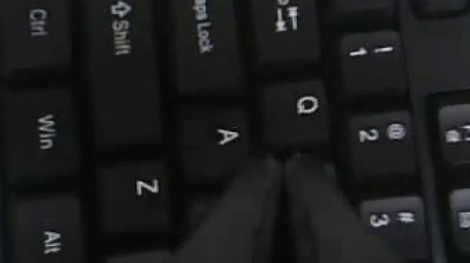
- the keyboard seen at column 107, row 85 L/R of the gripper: left
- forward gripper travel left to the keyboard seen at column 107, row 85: 4.4 centimeters
